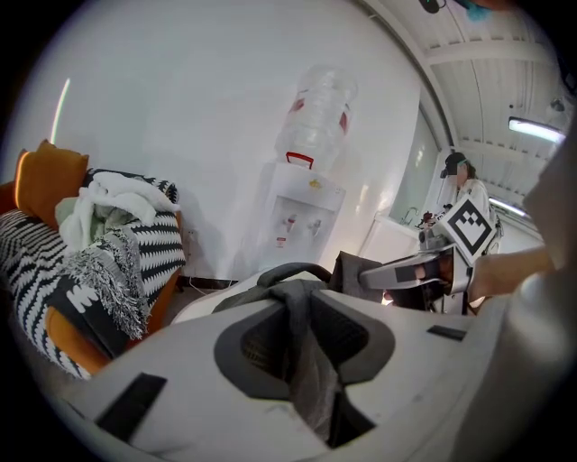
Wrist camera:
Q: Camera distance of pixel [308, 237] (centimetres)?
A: 51.9
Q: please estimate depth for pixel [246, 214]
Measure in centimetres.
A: 68.1
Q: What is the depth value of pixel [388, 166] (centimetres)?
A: 95.9
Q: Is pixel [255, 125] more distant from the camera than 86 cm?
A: nope
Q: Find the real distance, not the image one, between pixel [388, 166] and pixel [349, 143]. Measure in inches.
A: 19.6
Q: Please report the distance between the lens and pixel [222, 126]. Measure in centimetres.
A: 48.6
